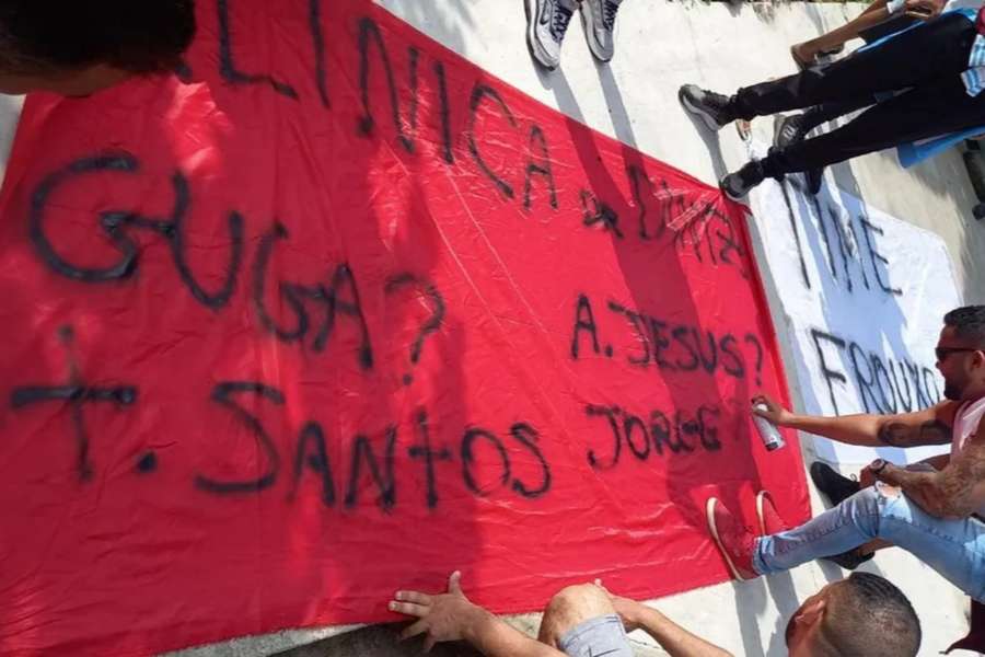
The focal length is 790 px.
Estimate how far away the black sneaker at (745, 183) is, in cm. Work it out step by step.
Opposite edges: (723, 193), (763, 168)
Actual span across the view ≈ 21.1 cm
Span in pixels = √((763 - 723)² + (193 - 168)²) = 47 px
Distance from the camera = focal length · actual span / span in pixels = 790 · 21.1 / 47 = 354.7 cm
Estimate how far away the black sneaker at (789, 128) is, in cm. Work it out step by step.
Opposite edges: (783, 115), (783, 147)
Actual span across the view ≈ 15.8 cm
Span in pixels = 147 - 115 = 32 px
Distance from the camera = focal length · actual span / span in pixels = 790 · 15.8 / 32 = 390.1 cm
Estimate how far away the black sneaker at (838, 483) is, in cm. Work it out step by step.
Opposite edges: (813, 461), (849, 497)
Actual span across the view ≈ 21.3 cm
Span in pixels = √((849 - 813)² + (497 - 461)²) = 51 px
Distance from the camera = focal length · actual span / span in pixels = 790 · 21.3 / 51 = 329.9 cm
